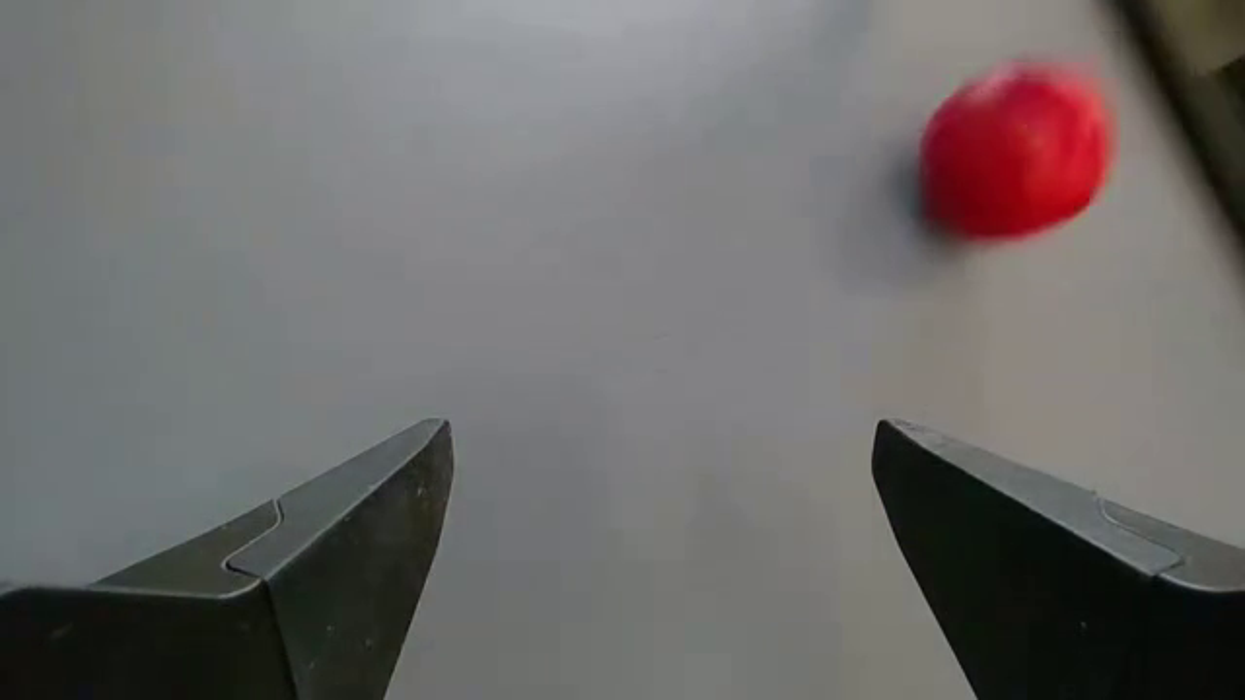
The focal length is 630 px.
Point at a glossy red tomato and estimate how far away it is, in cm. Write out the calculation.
Location: (1018, 139)
Endpoints: (1016, 65), (1016, 236)
Apparent size = 236 − 65 = 171 px
Real size ≈ 6.8 cm
Distance = focal length × real size / apparent size = 630 × 6.8 / 171 = 25.1 cm
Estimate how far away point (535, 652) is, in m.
0.180
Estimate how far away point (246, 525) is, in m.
0.067
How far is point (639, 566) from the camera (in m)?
0.195
